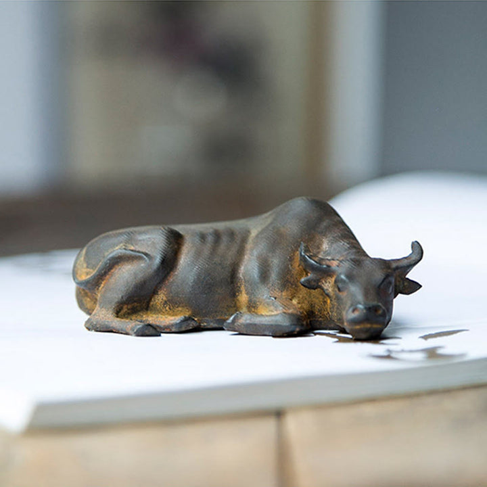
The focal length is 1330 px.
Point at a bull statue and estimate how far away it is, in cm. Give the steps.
Position in the image: (241, 276)
Endpoints: (76, 279), (419, 284)
Span in pixels = sqrt((419 - 76)^2 + (284 - 279)^2) = 343 px
Real span: about 11.8 cm
Depth = focal length * real span / span in pixels = 1330 * 11.8 / 343 = 45.8 cm
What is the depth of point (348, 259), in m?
0.448
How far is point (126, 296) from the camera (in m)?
0.454
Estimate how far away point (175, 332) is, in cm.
45.2
